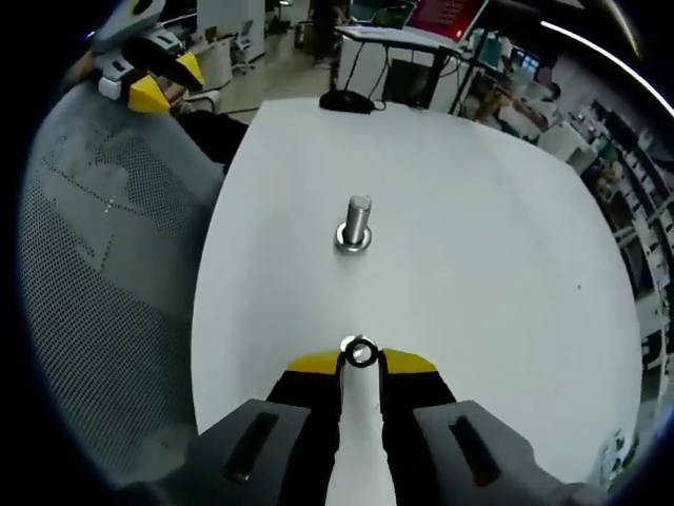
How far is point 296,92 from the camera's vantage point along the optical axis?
2.153 m

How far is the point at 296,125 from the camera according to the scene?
348mm

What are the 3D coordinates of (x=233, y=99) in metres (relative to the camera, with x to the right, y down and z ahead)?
(-1.479, -1.935, 2.010)

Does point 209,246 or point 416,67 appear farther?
point 416,67

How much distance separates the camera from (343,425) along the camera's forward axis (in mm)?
155

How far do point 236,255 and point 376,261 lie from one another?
5.99 inches

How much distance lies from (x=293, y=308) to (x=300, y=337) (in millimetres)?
29

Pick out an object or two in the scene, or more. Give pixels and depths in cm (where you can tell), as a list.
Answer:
- white table (474, 242): 26.9 cm
- grey mesh chair (105, 264)
- small metal washer (360, 353)
- black mouse (348, 101): 37.9 cm
- short threaded stud (357, 224): 19.5 cm

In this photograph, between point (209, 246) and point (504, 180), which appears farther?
point (504, 180)

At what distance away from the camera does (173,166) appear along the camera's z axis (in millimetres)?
192

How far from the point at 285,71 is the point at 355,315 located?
3981 millimetres

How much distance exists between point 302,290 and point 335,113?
0.363 metres

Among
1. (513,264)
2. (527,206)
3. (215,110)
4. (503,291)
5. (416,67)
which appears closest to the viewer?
(503,291)

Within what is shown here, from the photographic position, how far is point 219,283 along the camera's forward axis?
201mm

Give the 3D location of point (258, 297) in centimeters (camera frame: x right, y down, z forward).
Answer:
(-9.0, 4.3, 20.1)

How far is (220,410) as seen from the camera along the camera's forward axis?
0.141 meters

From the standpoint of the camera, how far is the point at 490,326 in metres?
0.215

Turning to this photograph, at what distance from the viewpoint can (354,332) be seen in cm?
19.8
